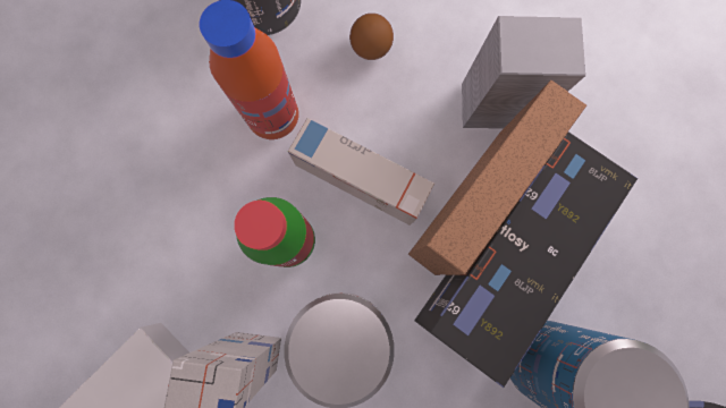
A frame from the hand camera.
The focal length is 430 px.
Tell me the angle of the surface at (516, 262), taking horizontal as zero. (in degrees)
about 0 deg
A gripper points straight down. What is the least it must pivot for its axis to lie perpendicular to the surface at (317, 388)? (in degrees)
about 0 deg
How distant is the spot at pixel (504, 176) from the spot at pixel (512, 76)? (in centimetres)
about 7 cm
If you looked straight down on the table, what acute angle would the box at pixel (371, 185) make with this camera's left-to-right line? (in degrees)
about 28 deg
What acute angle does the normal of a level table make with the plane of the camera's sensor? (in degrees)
about 80 deg
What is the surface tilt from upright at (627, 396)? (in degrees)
about 90 deg
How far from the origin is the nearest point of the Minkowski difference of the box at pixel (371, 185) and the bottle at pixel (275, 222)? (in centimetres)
about 4 cm
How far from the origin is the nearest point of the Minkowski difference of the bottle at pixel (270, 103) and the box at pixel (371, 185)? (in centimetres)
about 2 cm
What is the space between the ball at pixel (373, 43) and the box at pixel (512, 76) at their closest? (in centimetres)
about 7 cm
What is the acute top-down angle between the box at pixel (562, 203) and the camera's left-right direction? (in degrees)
about 54 deg
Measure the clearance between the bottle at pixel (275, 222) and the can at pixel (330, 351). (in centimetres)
about 3 cm
